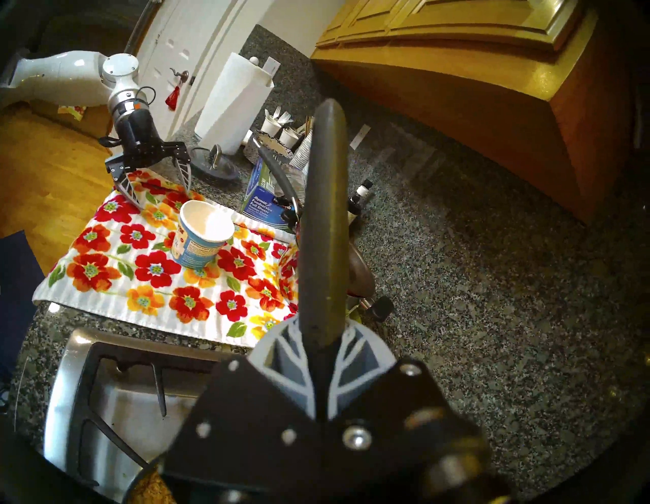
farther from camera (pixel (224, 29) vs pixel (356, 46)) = pixel (224, 29)
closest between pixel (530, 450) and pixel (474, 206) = pixel (530, 450)
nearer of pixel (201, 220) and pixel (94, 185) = pixel (201, 220)
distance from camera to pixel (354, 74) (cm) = 79.7
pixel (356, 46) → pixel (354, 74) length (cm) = 14.4
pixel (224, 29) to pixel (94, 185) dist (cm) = 131.8
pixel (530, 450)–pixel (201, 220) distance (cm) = 63.3
